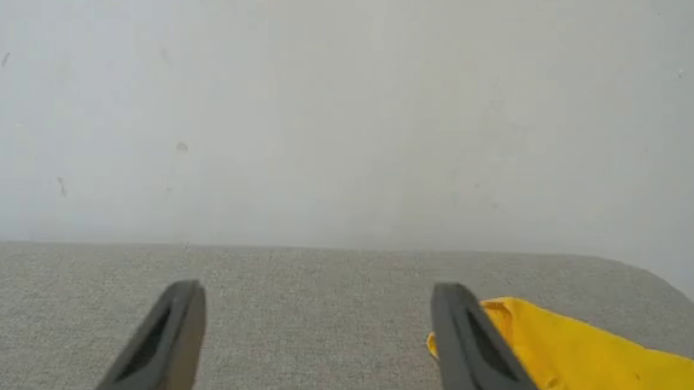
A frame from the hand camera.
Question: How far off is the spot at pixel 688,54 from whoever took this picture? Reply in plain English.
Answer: The camera sees the spot at pixel 688,54 at a depth of 0.552 m.

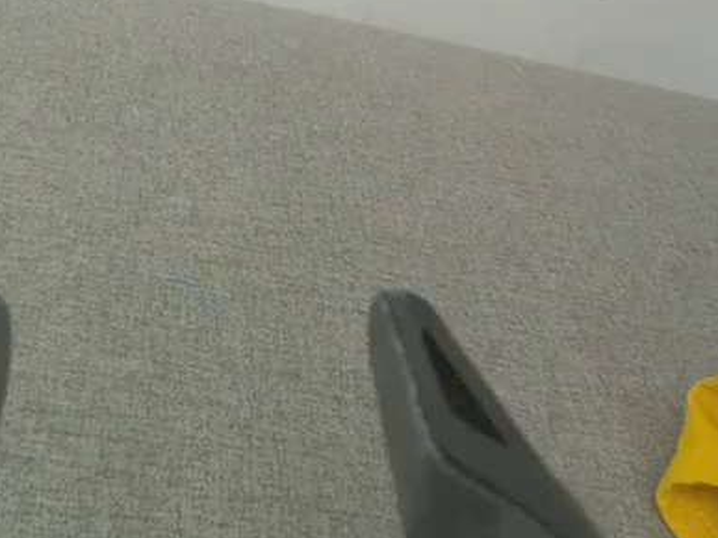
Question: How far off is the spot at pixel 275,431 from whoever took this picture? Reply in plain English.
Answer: The camera sees the spot at pixel 275,431 at a depth of 0.216 m.

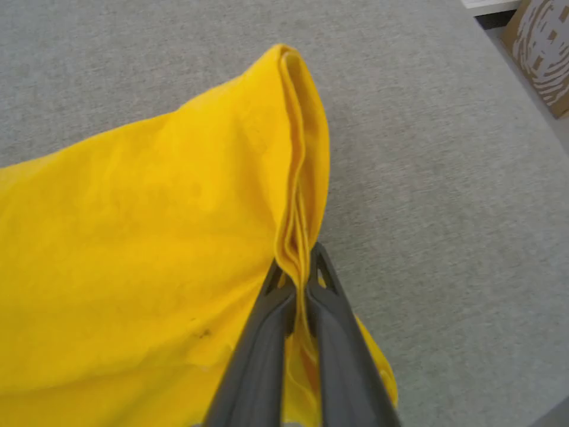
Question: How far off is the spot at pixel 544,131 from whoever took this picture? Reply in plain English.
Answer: The camera sees the spot at pixel 544,131 at a depth of 0.168 m.

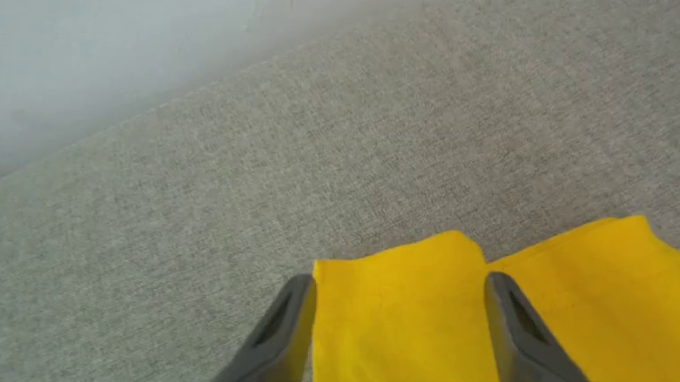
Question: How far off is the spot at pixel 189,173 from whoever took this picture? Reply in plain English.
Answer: The camera sees the spot at pixel 189,173 at a depth of 0.190 m.

